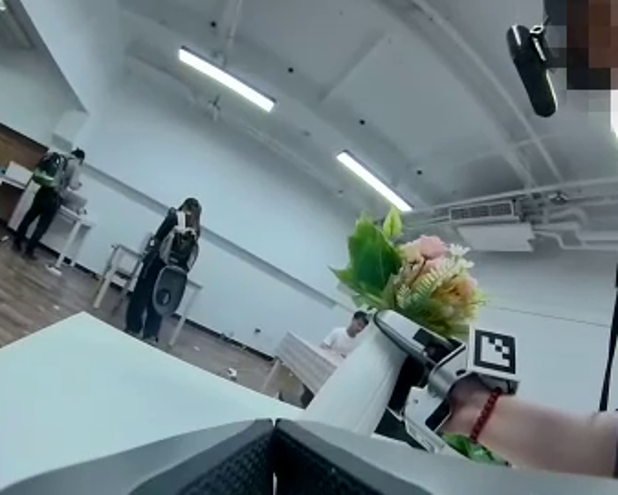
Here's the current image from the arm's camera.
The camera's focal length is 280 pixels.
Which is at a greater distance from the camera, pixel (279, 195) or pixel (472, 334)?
pixel (279, 195)
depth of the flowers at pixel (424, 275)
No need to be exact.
0.4 meters
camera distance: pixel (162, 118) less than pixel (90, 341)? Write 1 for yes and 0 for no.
0
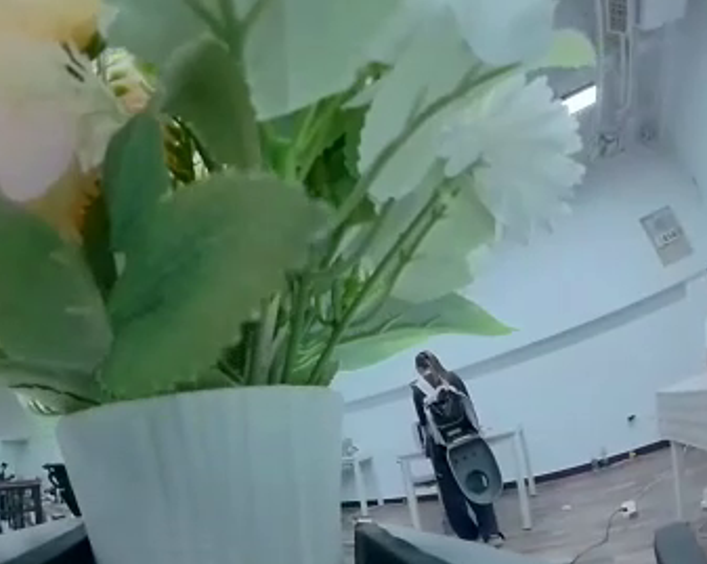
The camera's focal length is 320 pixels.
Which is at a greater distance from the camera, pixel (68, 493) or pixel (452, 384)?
pixel (452, 384)
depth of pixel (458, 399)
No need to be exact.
2.3 meters
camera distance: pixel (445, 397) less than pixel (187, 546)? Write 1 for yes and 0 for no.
0
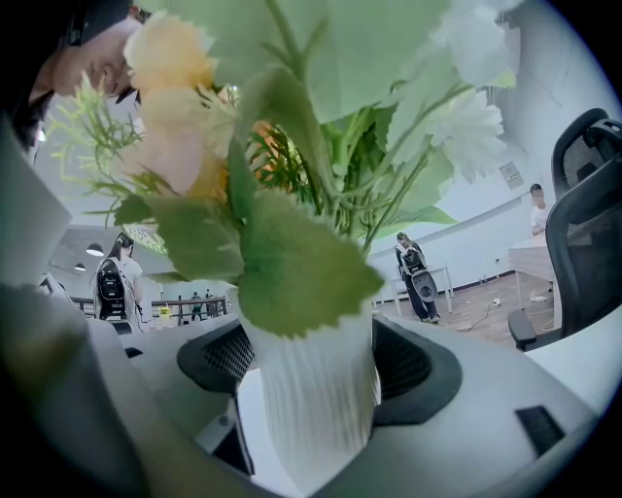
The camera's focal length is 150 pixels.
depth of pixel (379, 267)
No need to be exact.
4.0 meters
